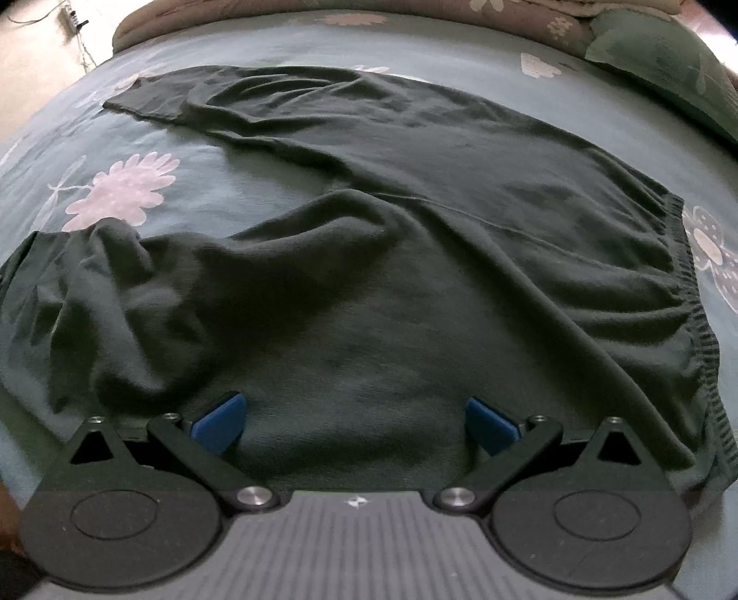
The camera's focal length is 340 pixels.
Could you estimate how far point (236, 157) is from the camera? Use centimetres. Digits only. 25.5
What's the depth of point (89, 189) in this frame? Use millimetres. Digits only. 258
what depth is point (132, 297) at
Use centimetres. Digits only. 17.5
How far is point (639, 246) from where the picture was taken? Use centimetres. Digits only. 18.2
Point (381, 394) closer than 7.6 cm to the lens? nope
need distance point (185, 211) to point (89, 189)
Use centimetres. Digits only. 16.7
